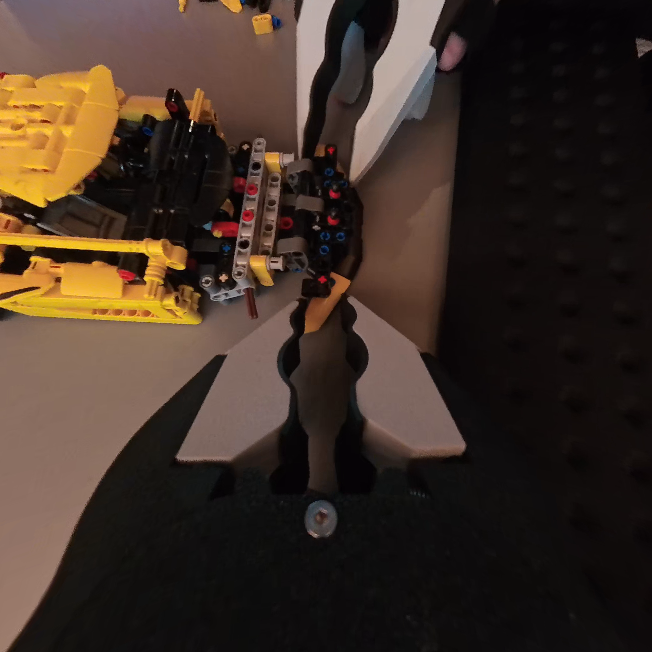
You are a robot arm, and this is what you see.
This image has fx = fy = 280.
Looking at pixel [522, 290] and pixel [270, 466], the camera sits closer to pixel [270, 466].
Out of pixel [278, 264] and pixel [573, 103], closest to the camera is pixel [278, 264].
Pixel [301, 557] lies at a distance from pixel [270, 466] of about 27 millimetres.
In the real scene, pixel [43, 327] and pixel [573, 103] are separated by 336 millimetres, point to point.
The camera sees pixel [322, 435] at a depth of 138 millimetres.
